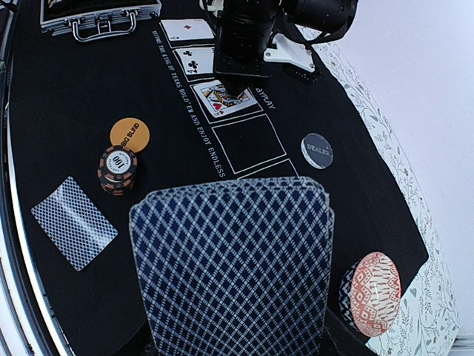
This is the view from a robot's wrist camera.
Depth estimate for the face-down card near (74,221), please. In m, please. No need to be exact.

~0.22 metres

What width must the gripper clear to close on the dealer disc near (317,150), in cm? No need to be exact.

~6 centimetres

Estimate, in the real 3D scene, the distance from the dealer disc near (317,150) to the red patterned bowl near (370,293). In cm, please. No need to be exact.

~24 centimetres

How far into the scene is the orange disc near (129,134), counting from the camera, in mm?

~278 millimetres

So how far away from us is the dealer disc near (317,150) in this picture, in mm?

~390 millimetres

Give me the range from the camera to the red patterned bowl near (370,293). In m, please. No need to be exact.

~0.32 metres

